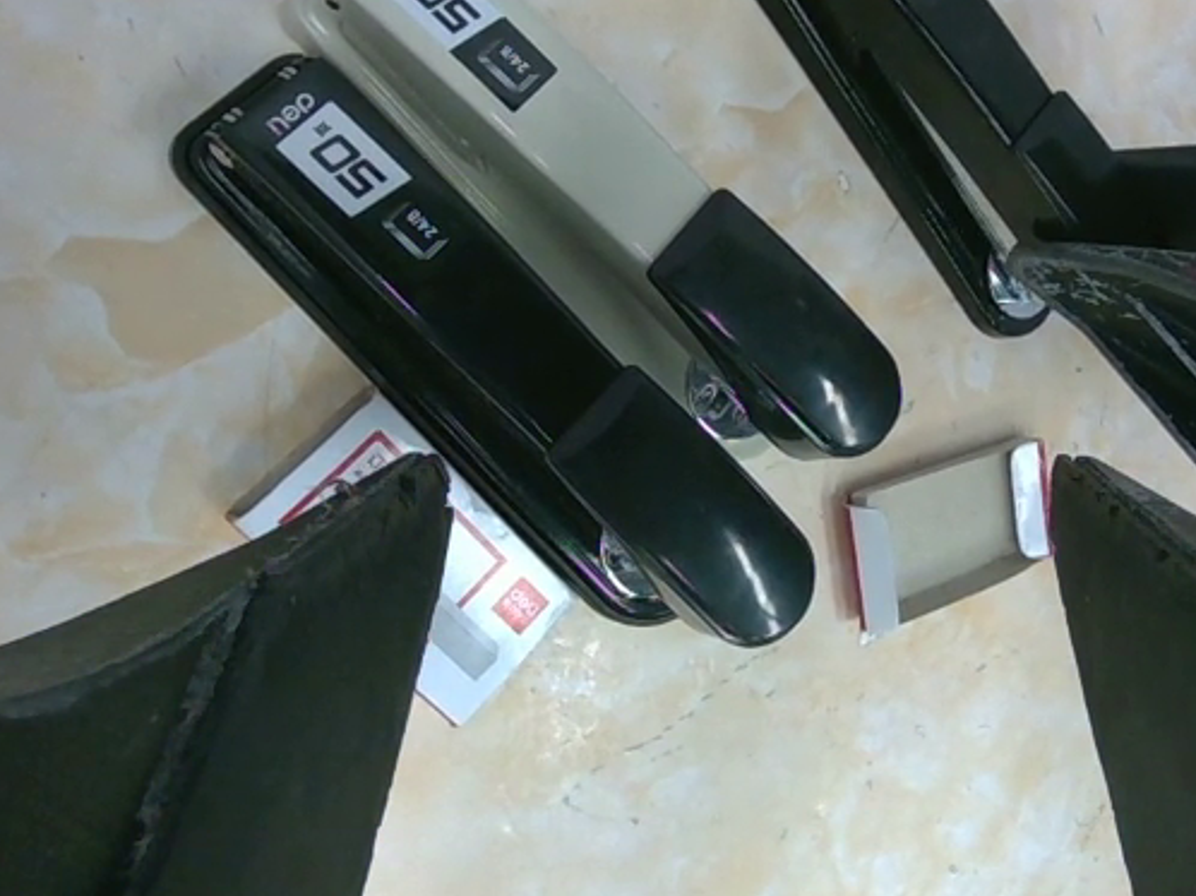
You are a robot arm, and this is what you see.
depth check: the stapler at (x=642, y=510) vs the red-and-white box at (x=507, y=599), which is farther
the red-and-white box

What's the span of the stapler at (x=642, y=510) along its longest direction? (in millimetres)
145 millimetres

